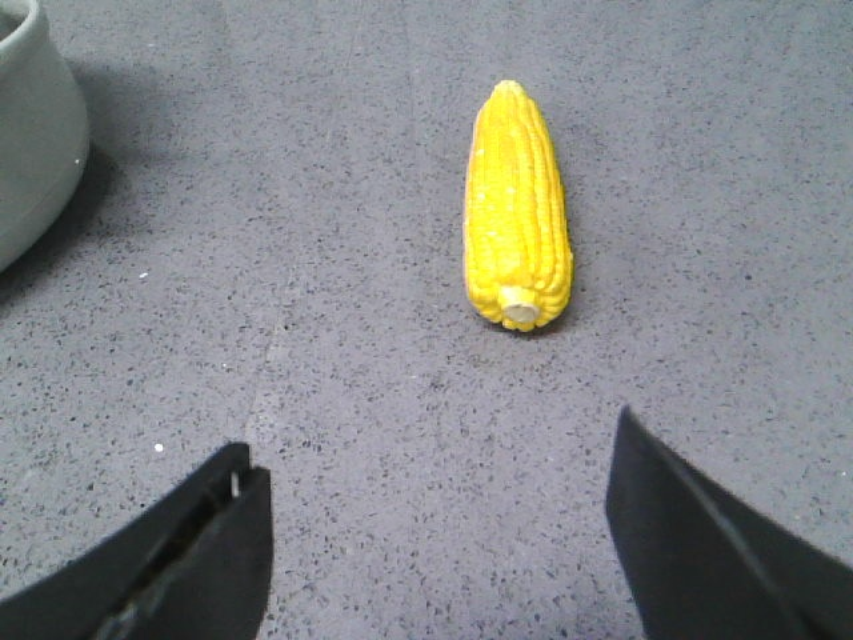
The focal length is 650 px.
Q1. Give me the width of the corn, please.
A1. 5 cm

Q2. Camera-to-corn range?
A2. 29 cm

